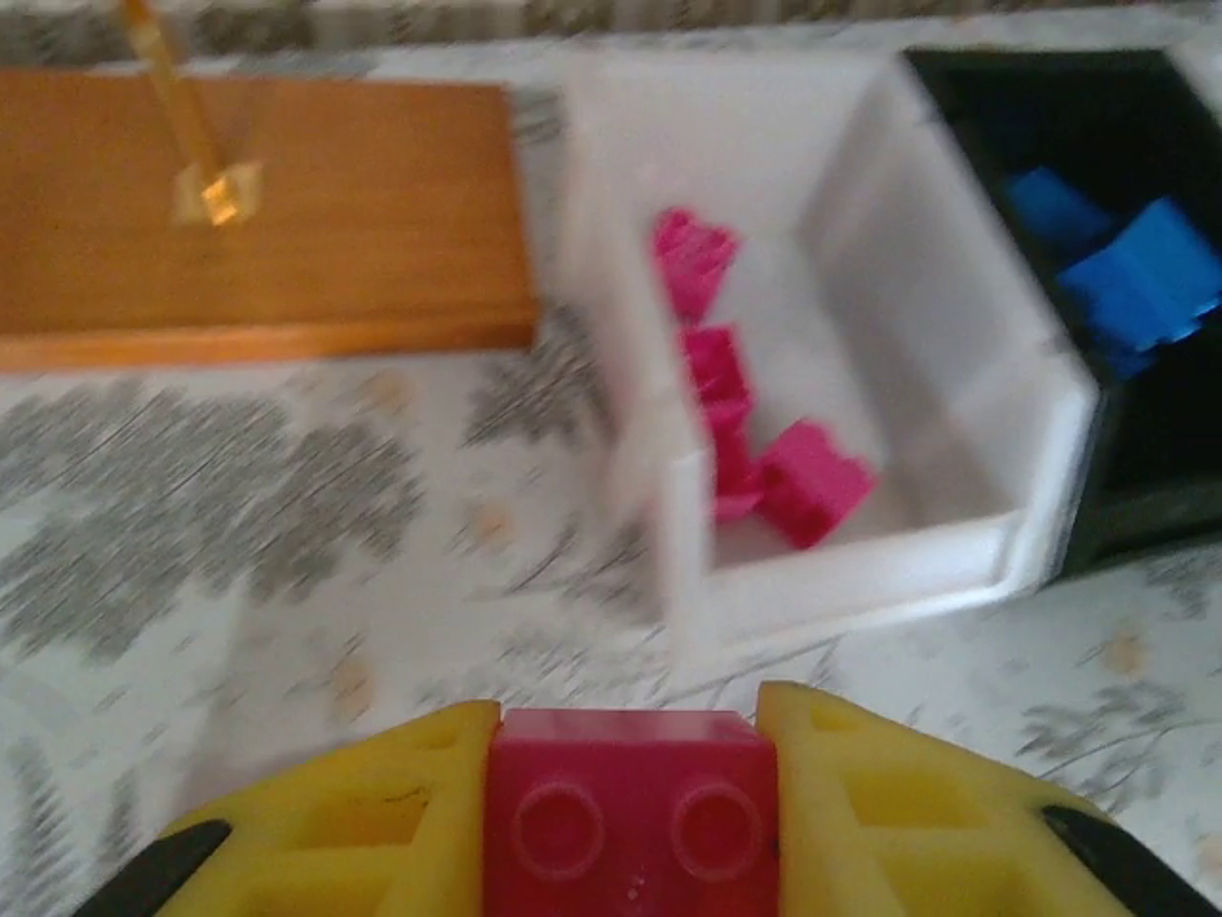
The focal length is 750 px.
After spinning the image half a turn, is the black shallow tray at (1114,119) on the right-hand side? no
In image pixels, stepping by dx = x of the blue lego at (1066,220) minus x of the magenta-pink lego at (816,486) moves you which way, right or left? right
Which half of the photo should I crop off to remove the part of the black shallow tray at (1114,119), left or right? right
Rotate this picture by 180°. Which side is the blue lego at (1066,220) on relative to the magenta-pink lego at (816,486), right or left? left
